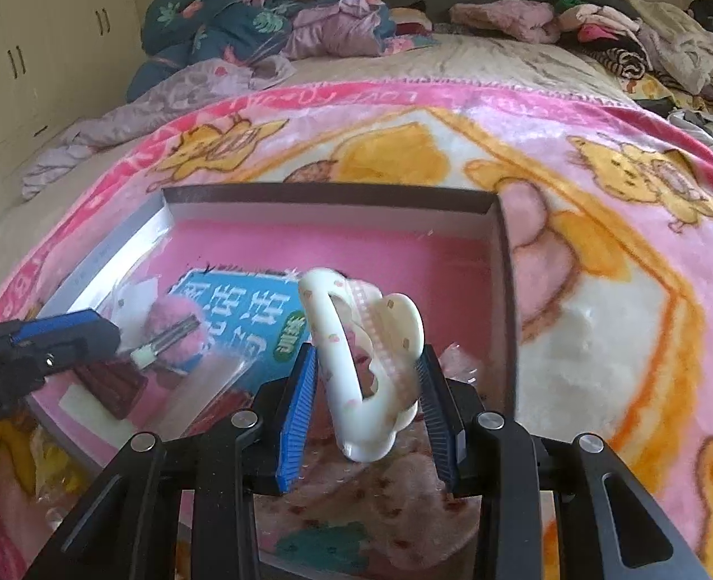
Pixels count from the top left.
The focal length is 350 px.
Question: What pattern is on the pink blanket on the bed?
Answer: It has yellow cartoon-like figures and orange-yellow bands on a pink and white background.

Question: Depth of the spot located at (x=370, y=507) from the viewer? In centimetres, please. Number only.
Answer: 12.2

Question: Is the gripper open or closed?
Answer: Partly open, closed around an object

Question: Find which of pixel (x=650, y=261) and pixel (x=628, y=340) lies farther from the camera.
Answer: pixel (x=650, y=261)

Question: Of the two, pixel (x=578, y=241) and the box located at (x=504, y=260), which one is farther back?
Answer: pixel (x=578, y=241)

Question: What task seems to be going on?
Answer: Moving a white hair clip into or out of a box

Question: Pixel (x=387, y=524) or pixel (x=539, y=171): which one is nearer the camera?
Answer: pixel (x=387, y=524)

